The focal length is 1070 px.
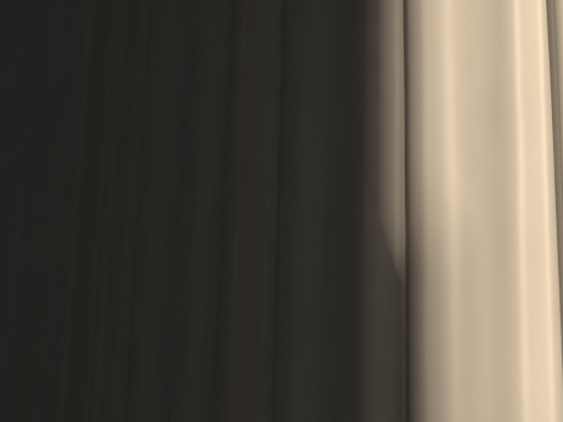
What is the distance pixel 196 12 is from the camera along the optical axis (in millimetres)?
4703

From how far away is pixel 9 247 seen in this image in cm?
490

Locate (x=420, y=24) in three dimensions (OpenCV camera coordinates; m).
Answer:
(0.53, -0.70, 4.11)

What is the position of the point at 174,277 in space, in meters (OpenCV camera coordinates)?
(-0.43, 0.27, 4.40)

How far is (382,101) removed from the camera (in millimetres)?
4171

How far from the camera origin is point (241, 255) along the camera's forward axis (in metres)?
4.22

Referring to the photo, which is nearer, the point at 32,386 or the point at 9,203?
the point at 32,386

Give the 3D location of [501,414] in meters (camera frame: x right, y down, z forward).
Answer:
(0.74, 0.69, 3.54)

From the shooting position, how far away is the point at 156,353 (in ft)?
14.3

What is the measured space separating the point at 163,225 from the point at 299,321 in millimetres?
829

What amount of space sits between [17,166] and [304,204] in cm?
155

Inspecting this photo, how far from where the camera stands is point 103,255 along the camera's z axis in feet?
14.9

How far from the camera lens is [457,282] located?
3777mm

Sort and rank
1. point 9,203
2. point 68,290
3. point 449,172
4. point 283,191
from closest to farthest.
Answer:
point 449,172 → point 283,191 → point 68,290 → point 9,203

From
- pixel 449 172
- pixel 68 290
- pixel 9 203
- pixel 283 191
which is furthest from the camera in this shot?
pixel 9 203

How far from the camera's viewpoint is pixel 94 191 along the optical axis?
15.6ft

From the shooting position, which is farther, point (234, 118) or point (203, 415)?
point (234, 118)

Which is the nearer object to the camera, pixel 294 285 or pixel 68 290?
pixel 294 285

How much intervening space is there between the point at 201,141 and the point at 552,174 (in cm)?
149

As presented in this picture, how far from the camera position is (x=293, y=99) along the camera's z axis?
14.1 ft

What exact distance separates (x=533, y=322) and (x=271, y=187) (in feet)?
4.20

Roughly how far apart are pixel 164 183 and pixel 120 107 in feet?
1.38

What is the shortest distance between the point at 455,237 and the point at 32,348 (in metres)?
1.93
